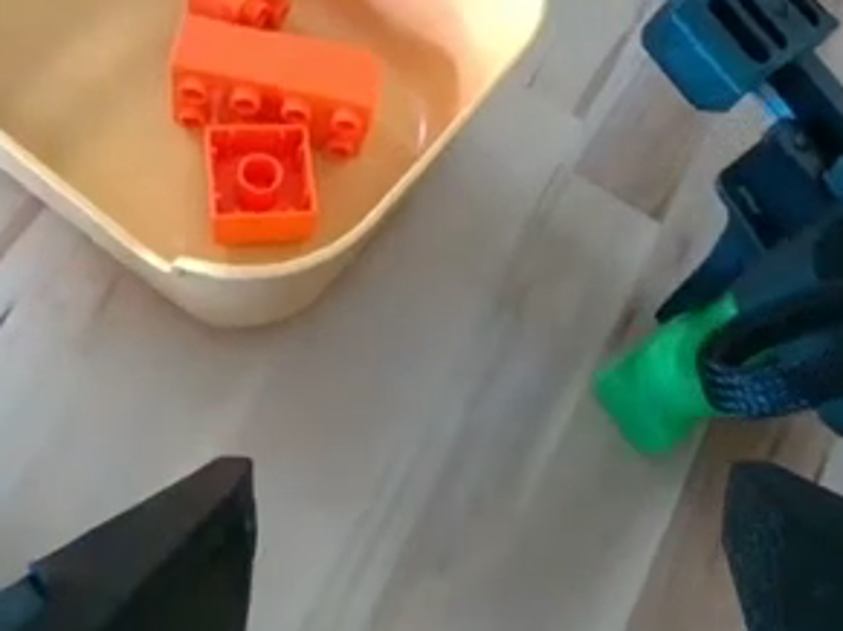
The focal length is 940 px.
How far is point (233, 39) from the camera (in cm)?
29.5
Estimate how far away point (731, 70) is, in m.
0.248
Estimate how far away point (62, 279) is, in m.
0.289
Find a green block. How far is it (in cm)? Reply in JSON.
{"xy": [653, 395], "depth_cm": 28.9}
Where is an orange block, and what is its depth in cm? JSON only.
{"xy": [253, 76], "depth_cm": 29.0}
